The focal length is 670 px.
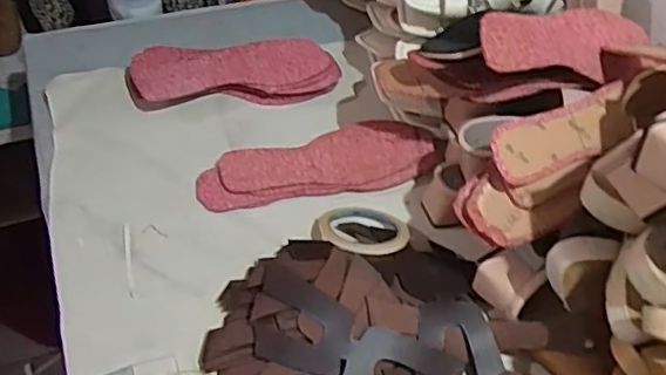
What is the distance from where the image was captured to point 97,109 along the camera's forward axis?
0.87 metres

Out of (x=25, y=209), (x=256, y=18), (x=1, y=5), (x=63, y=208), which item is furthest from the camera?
(x=25, y=209)

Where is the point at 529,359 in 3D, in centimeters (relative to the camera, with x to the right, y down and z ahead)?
(20.1, 17.5, 68.3)

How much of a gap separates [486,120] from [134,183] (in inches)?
16.13

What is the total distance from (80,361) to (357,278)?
10.99 inches

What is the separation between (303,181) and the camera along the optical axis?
791 millimetres

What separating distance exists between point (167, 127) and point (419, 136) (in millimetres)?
323

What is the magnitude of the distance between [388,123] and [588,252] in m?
0.33

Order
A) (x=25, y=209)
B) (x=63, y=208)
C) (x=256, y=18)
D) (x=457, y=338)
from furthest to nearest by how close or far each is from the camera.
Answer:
(x=25, y=209) → (x=256, y=18) → (x=63, y=208) → (x=457, y=338)

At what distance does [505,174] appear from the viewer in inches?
24.80

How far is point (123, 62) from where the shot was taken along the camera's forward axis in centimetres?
91.2

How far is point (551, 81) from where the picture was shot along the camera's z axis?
2.390ft

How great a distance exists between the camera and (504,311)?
2.207ft

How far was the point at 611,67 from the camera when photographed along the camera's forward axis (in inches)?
28.02

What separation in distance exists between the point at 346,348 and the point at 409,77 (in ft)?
1.04

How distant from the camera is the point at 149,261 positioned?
0.71 meters

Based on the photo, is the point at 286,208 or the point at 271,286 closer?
the point at 271,286

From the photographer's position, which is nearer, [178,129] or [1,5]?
[178,129]

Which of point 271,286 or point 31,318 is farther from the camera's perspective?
point 31,318

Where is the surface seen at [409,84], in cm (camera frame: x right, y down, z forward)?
(8.7, -11.7, 76.0)

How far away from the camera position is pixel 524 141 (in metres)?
0.64

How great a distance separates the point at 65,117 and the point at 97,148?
0.08 m

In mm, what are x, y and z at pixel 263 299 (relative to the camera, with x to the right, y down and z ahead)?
(-70, 112, 669)
